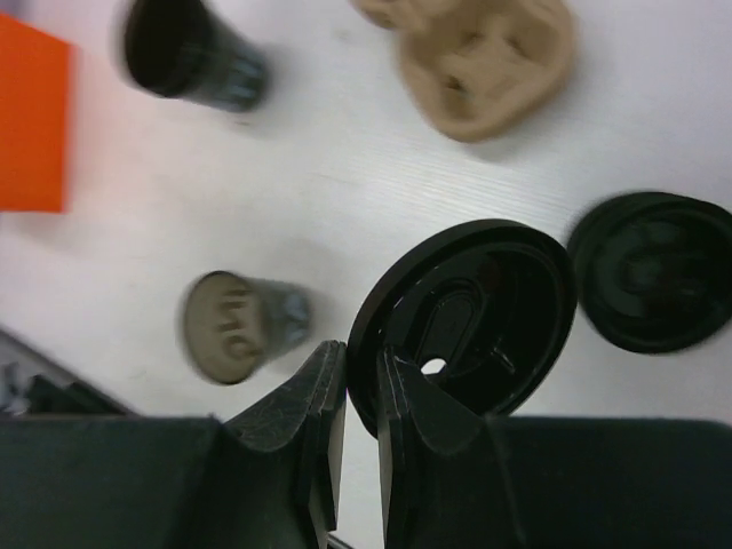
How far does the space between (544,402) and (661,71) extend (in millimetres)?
247

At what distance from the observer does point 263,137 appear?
437 millimetres

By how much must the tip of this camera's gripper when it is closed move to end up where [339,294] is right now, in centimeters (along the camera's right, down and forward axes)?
(-1.9, 0.1, 26.0)

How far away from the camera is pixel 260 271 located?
1.456 feet

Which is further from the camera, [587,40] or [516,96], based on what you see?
[587,40]

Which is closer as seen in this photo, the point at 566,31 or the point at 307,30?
the point at 566,31

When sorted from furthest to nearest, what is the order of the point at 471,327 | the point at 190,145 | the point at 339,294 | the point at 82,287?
1. the point at 82,287
2. the point at 190,145
3. the point at 339,294
4. the point at 471,327

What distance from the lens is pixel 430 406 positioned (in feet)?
0.283

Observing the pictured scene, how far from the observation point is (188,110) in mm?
475

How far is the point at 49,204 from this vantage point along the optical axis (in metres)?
0.547

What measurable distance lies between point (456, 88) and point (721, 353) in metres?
0.256

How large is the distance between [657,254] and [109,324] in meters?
0.556

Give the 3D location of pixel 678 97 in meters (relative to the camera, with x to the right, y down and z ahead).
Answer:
(0.212, -0.118, 0.300)

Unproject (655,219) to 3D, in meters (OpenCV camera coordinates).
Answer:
(0.154, -0.028, 0.235)

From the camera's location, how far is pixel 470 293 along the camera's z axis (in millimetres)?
159

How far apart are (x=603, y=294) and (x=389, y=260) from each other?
0.176 metres

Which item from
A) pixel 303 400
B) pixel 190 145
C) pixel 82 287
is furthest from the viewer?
pixel 82 287

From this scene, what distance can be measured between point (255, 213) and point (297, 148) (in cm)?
7.7

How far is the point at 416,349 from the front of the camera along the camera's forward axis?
16.0 centimetres

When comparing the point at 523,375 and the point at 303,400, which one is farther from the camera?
the point at 523,375

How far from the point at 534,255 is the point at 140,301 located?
485 mm

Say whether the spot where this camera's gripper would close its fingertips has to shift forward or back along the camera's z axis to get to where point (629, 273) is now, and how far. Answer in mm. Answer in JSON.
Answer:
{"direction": "forward", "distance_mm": 102}

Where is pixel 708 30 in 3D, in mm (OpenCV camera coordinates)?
(226, -159, 293)

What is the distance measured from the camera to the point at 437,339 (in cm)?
16.4

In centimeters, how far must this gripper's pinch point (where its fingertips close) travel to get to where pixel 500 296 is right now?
5.6

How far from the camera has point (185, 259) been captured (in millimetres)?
484

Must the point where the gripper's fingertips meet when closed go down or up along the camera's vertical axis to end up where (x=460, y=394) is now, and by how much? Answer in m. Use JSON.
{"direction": "down", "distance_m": 0.030}
